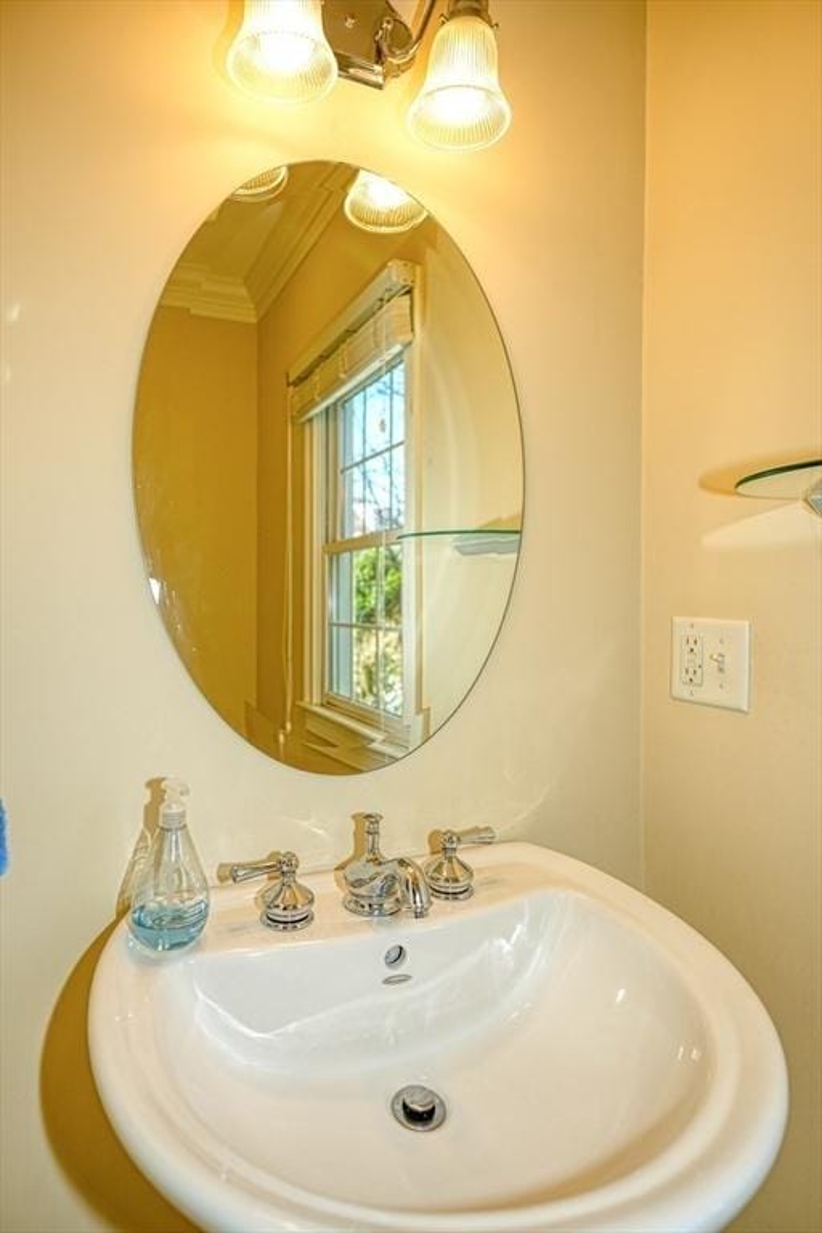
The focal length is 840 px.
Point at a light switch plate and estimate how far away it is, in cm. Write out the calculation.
Pixel: (712, 662)
Endpoints: (692, 617), (731, 710)
Span in pixels = sqrt((731 - 692)^2 + (710 - 617)^2) = 101 px
Physical span ≈ 13.4 cm
Depth = focal length * physical span / span in pixels = 840 * 13.4 / 101 = 111.4 cm
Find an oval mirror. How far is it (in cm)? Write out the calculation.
Pixel: (326, 466)
Endpoints: (312, 162), (345, 769)
Span in pixels = sqrt((345 - 312)^2 + (769 - 162)^2) = 608 px
Physical span ≈ 76.4 cm
Depth = focal length * physical span / span in pixels = 840 * 76.4 / 608 = 105.6 cm
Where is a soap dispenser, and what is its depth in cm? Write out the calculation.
Pixel: (170, 882)
Endpoints: (166, 949), (177, 779)
Span in pixels = sqrt((177 - 166)^2 + (949 - 779)^2) = 170 px
Physical span ≈ 17.6 cm
Depth = focal length * physical span / span in pixels = 840 * 17.6 / 170 = 87.0 cm
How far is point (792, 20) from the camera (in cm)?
101.2
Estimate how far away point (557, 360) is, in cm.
117.9
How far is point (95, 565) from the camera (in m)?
0.93
